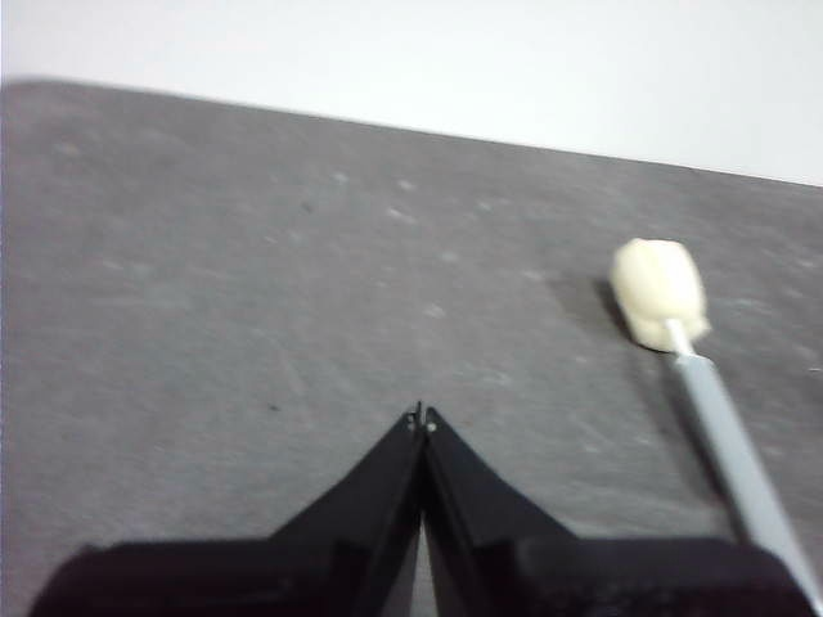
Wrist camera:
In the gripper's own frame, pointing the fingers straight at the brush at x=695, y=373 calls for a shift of 16 cm to the right and 9 cm down.
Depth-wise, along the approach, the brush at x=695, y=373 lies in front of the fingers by 20 cm.
